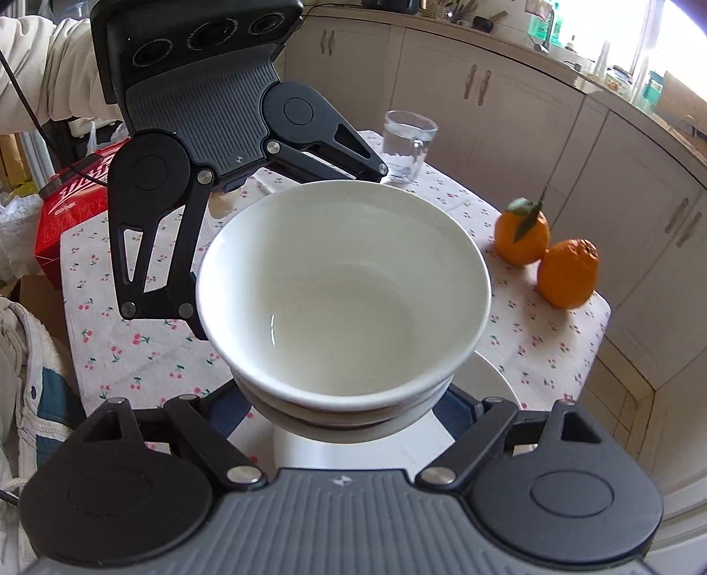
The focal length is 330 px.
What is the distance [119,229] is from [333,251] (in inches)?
3.96

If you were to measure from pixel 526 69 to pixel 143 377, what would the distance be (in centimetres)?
122.9

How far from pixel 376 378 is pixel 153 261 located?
1.016 feet

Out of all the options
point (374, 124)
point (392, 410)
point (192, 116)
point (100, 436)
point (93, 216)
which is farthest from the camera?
point (374, 124)

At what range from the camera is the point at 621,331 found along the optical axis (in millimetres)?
871

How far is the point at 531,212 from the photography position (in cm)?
33.4

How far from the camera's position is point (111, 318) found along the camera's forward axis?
0.890 feet

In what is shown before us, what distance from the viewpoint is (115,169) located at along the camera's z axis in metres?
0.113

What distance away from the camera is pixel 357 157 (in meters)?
0.179

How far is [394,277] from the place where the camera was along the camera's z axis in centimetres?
14.6

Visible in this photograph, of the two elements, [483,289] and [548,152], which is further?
[548,152]

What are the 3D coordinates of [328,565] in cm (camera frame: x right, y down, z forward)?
(-0.2, 3.7, 3.6)

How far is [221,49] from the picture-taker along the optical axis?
107 millimetres

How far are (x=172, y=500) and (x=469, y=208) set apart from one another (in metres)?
0.513

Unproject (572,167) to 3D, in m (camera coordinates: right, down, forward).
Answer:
(0.744, -0.440, 0.804)

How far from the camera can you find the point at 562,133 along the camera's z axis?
0.769 m

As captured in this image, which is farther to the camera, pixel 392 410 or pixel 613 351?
pixel 613 351

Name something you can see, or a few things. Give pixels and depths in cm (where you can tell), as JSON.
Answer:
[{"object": "round table", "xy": [552, 336], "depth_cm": 32.8}, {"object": "window", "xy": [635, 35]}]
